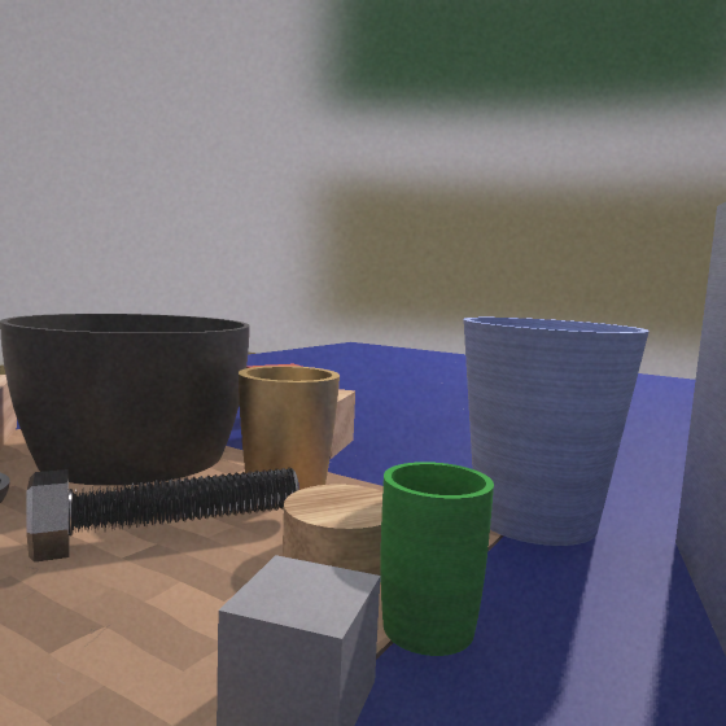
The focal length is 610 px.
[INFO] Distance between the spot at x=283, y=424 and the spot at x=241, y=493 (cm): 5.0
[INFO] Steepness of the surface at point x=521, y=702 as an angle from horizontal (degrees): 0
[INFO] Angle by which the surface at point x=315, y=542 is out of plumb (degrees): 0
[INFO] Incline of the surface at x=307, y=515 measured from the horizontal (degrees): 1
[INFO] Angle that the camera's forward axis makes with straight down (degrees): 82
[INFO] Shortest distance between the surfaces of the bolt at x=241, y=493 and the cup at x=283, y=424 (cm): 1.9
